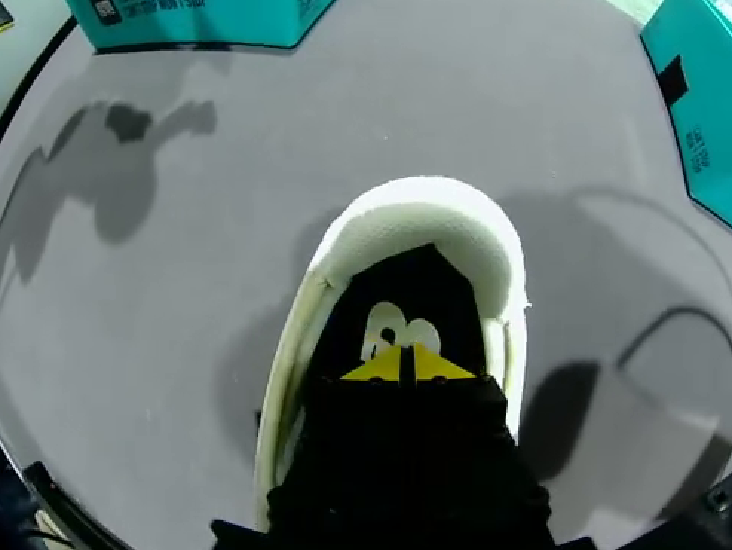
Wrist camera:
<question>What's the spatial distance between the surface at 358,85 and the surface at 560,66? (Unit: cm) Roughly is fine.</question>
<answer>19</answer>
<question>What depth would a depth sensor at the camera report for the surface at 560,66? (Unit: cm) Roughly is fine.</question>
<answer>20</answer>
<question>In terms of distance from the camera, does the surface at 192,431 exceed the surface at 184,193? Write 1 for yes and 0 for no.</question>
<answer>0</answer>
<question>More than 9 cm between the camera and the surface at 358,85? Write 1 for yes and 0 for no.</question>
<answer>1</answer>
